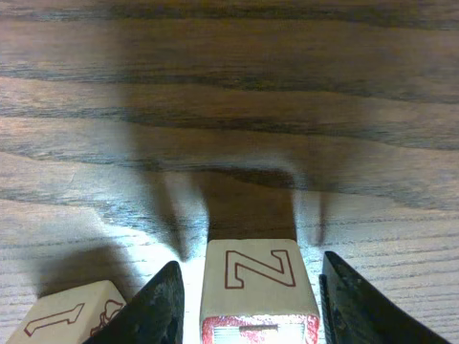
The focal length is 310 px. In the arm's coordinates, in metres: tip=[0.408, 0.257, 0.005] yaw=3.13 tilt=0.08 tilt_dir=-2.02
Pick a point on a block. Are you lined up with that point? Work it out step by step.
Block: pixel (258, 309)
Spot straight below the gripper: (242, 284)
Offset right in the picture ≈ 0.003 m
Offset up in the picture ≈ 0.007 m (measured parallel to the ground, though from here the point appears below the landing spot)
Picture right, in the arm's axes = (cos(yaw), sin(yaw)) = (cos(3.13), sin(3.13)) = (-1.000, 0.012)
Picture up, in the arm's axes = (-sin(yaw), cos(yaw)) = (-0.012, -1.000)
Move = offset right × picture right + offset up × picture up = 0.003 × (-1.000, 0.012) + 0.007 × (-0.012, -1.000) = (-0.003, -0.007) m
Target = tip + move = (0.408, 0.257) + (-0.003, -0.007) = (0.405, 0.250) m
Distance to move = √((-0.003)² + (-0.007)²) = 0.008 m
Lined up (within 0.02 m)? 0.008 < 0.02, so yes
